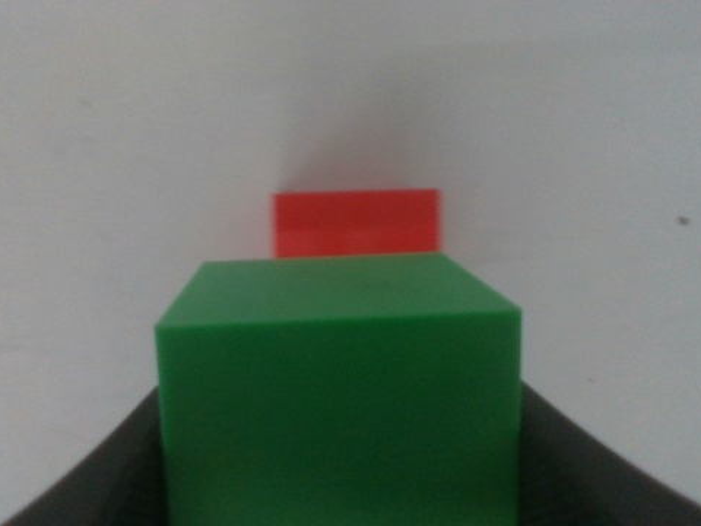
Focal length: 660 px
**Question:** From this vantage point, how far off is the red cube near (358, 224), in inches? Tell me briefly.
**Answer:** The distance between the lens and the red cube near (358, 224) is 9.4 in.

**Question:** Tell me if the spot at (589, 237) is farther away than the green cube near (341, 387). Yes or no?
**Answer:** Yes.

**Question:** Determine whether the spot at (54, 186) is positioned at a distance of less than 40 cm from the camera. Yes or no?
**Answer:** Yes.

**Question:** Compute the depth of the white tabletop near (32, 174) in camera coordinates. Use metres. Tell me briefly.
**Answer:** The distance between the lens and the white tabletop near (32, 174) is 0.235 m.

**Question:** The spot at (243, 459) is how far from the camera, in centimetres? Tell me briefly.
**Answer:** The spot at (243, 459) has a depth from the camera of 10.1 cm.

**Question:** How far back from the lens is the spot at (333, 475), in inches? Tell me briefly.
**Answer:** The camera sees the spot at (333, 475) at a depth of 4.1 in.

